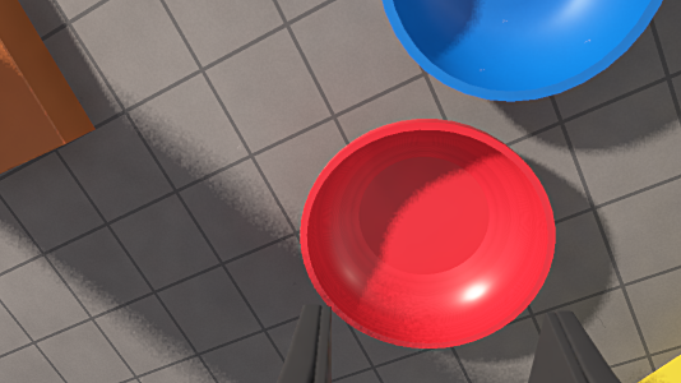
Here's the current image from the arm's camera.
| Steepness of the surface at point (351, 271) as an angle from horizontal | 42° |
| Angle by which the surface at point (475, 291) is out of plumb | 48° |
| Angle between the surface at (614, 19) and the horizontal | 66° |
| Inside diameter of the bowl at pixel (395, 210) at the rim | 82 millimeters |
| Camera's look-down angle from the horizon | 67° |
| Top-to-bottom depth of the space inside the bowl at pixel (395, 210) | 22 millimeters |
